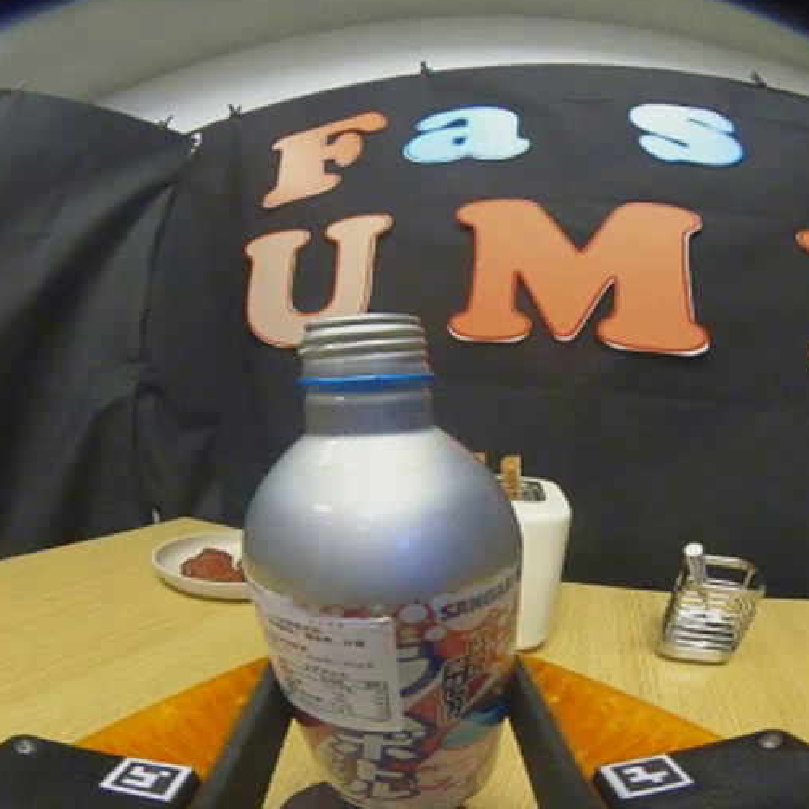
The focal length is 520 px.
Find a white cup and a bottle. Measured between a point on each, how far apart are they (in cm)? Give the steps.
White cup: pixel (543, 513), depth ≈ 44.0 cm
Bottle: pixel (380, 529), depth ≈ 10.0 cm
Difference across the image ≈ 13.9 cm
Depth difference = 44.0 - 10.0 = 34.0 cm
Distance = √(difference across the image² + depth difference²) = √(13.9² + 34.0²) = 36.7 cm
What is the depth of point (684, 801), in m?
0.061
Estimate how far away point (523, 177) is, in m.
0.667
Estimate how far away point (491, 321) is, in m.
0.738
